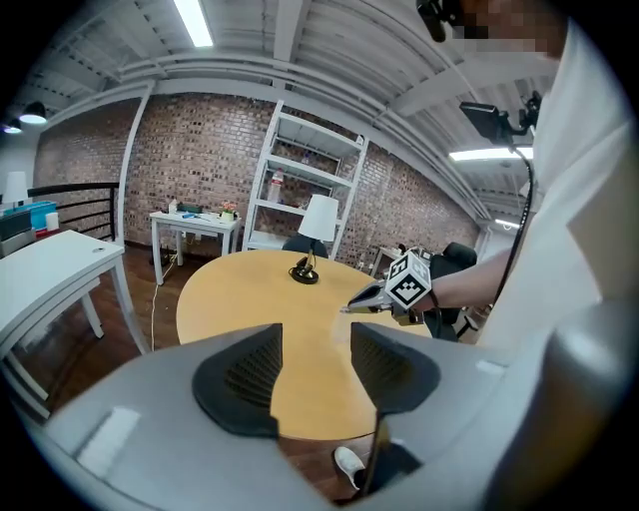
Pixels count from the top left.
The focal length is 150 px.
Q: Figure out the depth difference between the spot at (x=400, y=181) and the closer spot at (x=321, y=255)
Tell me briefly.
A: That's about 1.0 m.
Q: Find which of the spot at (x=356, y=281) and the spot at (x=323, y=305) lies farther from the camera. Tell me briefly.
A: The farther one is the spot at (x=356, y=281).
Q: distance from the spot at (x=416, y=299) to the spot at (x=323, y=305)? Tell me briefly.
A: Close to 0.4 m.
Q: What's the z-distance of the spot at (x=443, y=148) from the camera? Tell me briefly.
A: The depth is 2.1 m.
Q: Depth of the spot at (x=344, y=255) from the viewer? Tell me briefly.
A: Estimated at 2.6 m.
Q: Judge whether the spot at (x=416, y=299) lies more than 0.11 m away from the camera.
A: yes
